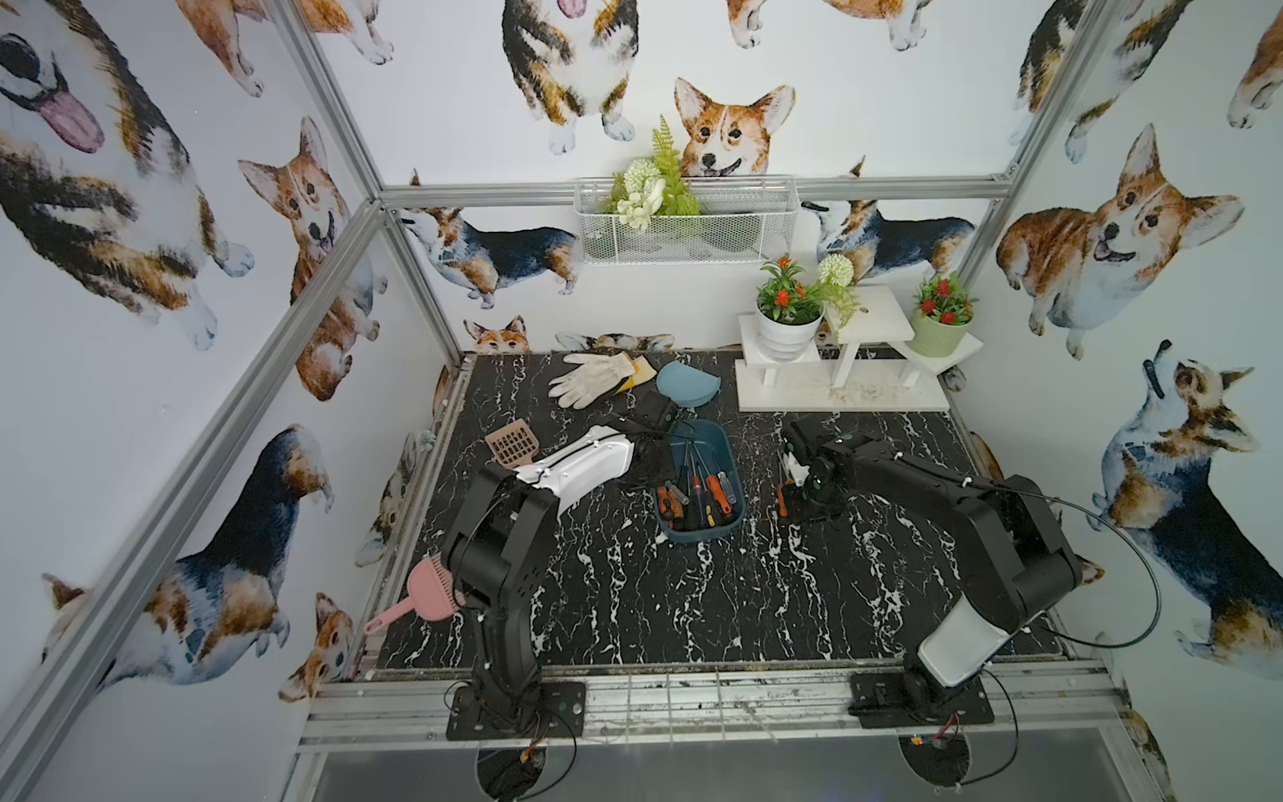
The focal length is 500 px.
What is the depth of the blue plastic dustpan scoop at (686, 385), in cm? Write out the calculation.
Edges: (658, 374), (713, 396)
Real size ≈ 14.3 cm
Size in the image = √((713 − 658)² + (396 − 374)²) = 59 px
Distance from the camera = focal length × real size / size in the image = 500 × 14.3 / 59 = 121.2 cm
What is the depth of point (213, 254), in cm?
60.2
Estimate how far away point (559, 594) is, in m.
0.870
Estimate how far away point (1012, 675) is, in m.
0.796
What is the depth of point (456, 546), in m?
0.514
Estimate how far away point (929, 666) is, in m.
0.649
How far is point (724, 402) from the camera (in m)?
1.142
